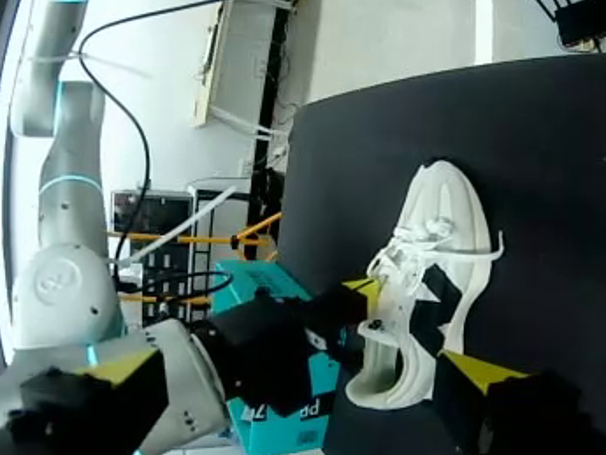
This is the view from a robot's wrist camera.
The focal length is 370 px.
Along the optical axis, what's the offset from the spot at pixel [290, 422] to the spot at pixel [445, 37]? A rough figure will do.
The extra depth of the spot at pixel [445, 37] over the spot at pixel [290, 422] is 76 centimeters.
Estimate, in the real 3D scene, the distance from the spot at pixel [41, 350] to the spot at pixel [598, 85]. A rough figure will do.
distance from the spot at pixel [41, 350] to the spot at pixel [598, 85] is roughly 51 centimeters
Quick check: how far is the spot at pixel [445, 37] from the spot at pixel [357, 438]? A rough figure will do.
The direct distance between the spot at pixel [445, 37] and the spot at pixel [357, 438] works out to 153 centimeters.
the spot at pixel [357, 438] or the spot at pixel [598, 85] nearer to camera
Comparing how far the spot at pixel [357, 438] and the spot at pixel [598, 85] are from the camera, the nearer is the spot at pixel [598, 85].
What's the z-distance of the spot at pixel [208, 134] from the camera? A rough figure will do.
The spot at pixel [208, 134] appears at a camera distance of 316 centimeters.
If I'm looking through this camera, how far away is the spot at pixel [41, 350]? A rough figure will do.
In camera coordinates, the spot at pixel [41, 350] has a depth of 21 centimeters.
how about the spot at pixel [445, 436], is it farther than 30 centimeters from the camera
Yes
Length of the straight line joining the spot at pixel [290, 422] and the spot at pixel [208, 134]? A rough figure will do.
The spot at pixel [290, 422] and the spot at pixel [208, 134] sit about 293 centimeters from each other.
